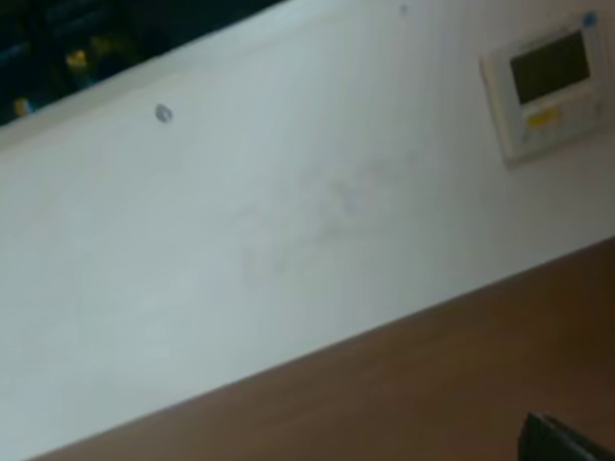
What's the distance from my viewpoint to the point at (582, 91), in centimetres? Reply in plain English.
The point at (582, 91) has a depth from the camera of 65.4 centimetres.

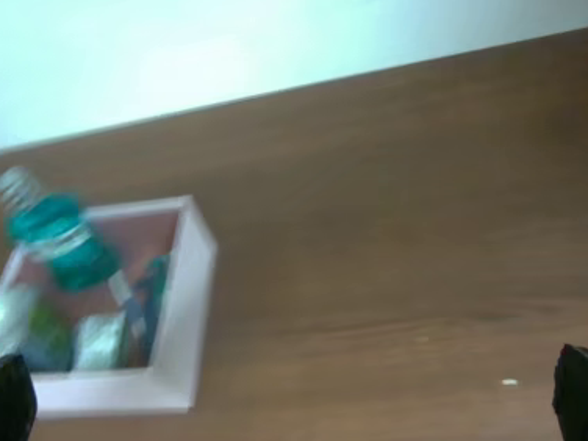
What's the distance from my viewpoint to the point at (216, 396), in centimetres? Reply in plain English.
The point at (216, 396) has a depth from the camera of 48.7 centimetres.

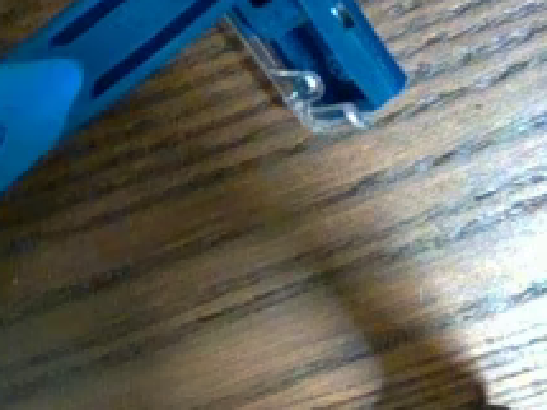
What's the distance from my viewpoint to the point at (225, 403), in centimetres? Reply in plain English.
The point at (225, 403) has a depth from the camera of 10.1 centimetres.

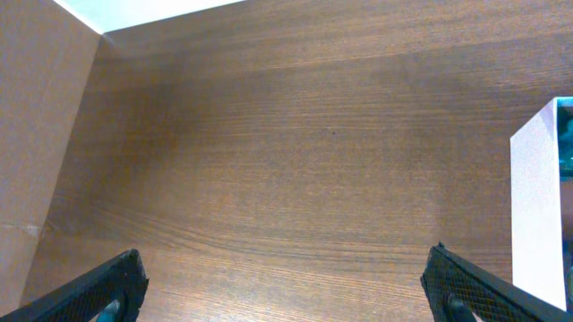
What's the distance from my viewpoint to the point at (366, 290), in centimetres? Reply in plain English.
The point at (366, 290) has a depth from the camera of 31.6 centimetres.

